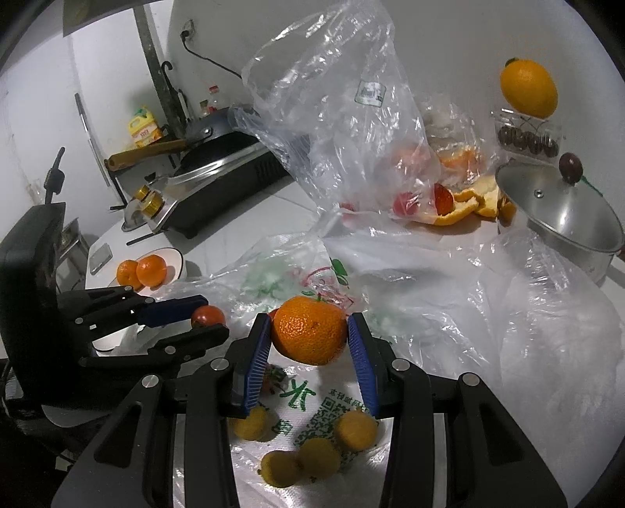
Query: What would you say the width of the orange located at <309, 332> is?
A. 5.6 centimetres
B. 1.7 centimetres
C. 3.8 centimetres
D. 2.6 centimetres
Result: C
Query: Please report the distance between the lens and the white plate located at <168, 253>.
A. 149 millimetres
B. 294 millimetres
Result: B
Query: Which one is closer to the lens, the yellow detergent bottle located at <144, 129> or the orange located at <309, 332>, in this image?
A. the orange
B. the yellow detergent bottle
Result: A
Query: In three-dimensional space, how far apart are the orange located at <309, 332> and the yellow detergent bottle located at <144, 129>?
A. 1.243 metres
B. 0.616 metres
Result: A
